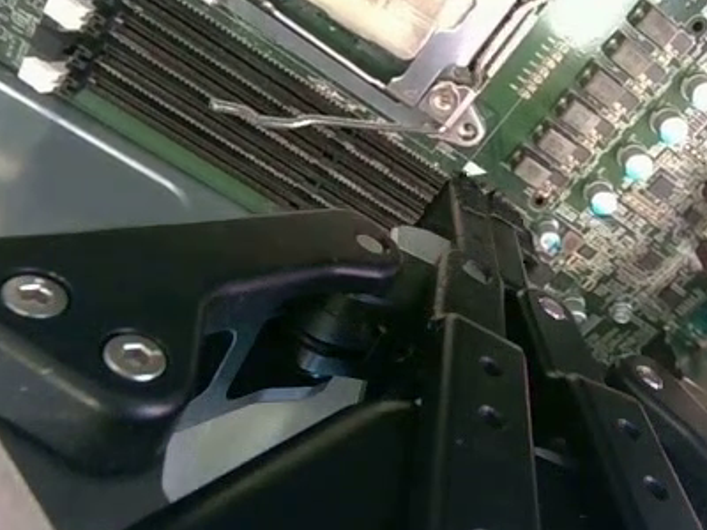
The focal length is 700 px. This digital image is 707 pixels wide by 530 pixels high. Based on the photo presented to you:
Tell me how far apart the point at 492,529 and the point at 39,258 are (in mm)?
55

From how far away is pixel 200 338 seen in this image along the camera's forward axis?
0.079m

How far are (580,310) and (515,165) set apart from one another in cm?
6.0

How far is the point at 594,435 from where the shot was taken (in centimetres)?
8.7

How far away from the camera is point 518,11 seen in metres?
0.180

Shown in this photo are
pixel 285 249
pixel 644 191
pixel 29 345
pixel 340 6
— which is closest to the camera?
pixel 29 345

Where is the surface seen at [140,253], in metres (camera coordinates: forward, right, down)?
(0.087, -0.025, -0.001)

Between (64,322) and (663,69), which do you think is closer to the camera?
(64,322)

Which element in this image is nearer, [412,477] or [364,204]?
[412,477]

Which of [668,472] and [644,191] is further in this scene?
[644,191]

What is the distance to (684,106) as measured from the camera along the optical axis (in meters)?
0.191

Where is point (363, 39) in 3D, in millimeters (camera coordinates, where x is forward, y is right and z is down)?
(190, 3, -61)

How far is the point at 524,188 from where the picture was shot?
0.212 metres

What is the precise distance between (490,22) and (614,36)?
0.035m

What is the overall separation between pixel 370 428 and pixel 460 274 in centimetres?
4.1

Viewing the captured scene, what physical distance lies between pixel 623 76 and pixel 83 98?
0.154 m

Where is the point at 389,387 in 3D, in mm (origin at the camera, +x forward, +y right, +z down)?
(105, 6, 18)

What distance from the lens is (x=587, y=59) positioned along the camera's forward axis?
18.8 centimetres

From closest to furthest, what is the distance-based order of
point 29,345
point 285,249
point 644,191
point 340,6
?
point 29,345 < point 285,249 < point 340,6 < point 644,191

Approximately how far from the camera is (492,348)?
0.095 meters

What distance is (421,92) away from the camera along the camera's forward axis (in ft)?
0.636

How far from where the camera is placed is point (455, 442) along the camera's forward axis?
75 mm

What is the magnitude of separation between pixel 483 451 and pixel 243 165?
0.158 m
